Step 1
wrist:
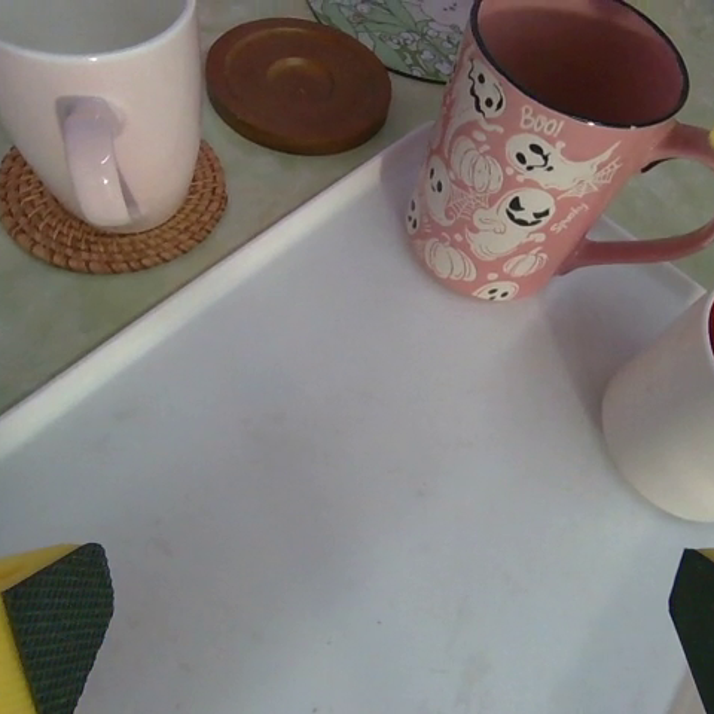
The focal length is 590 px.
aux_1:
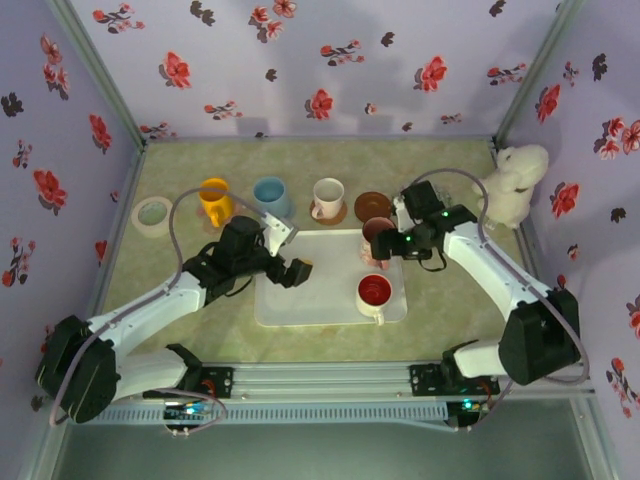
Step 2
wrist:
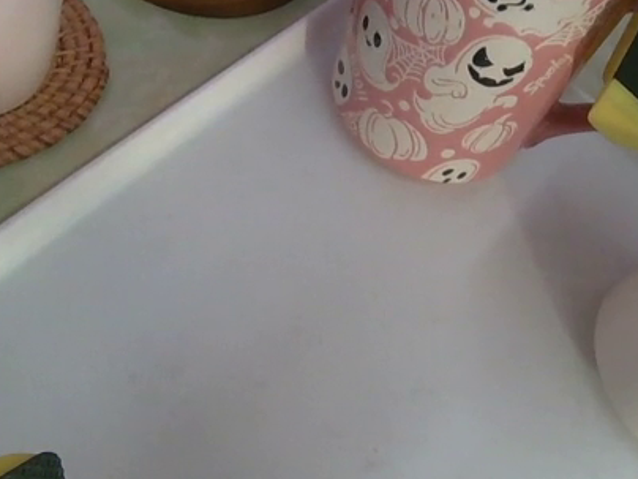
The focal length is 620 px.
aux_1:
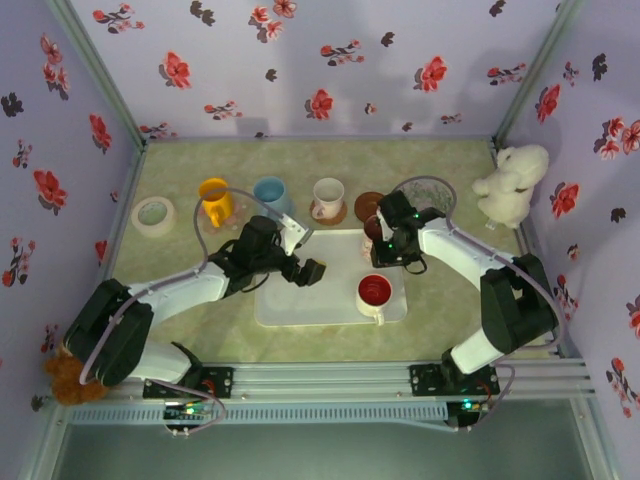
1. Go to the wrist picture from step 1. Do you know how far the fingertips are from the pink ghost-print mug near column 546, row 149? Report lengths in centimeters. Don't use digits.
seventeen centimetres
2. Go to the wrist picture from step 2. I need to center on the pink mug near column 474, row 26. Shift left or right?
right
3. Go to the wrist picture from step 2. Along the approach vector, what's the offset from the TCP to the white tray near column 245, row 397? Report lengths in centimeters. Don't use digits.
eight centimetres
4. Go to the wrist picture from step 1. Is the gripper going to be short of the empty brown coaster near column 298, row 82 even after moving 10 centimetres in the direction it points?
yes
